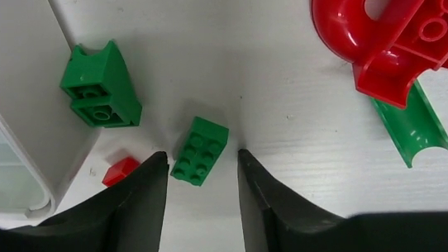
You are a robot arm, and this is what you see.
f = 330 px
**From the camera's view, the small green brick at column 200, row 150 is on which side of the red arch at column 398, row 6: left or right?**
Left.

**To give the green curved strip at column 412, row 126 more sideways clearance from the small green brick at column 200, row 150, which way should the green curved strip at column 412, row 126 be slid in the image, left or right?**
Right.

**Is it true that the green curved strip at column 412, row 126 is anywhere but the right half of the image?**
No.

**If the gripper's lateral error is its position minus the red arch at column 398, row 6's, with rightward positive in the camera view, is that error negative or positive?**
Negative.

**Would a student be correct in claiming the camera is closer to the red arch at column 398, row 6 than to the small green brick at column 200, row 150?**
Yes.

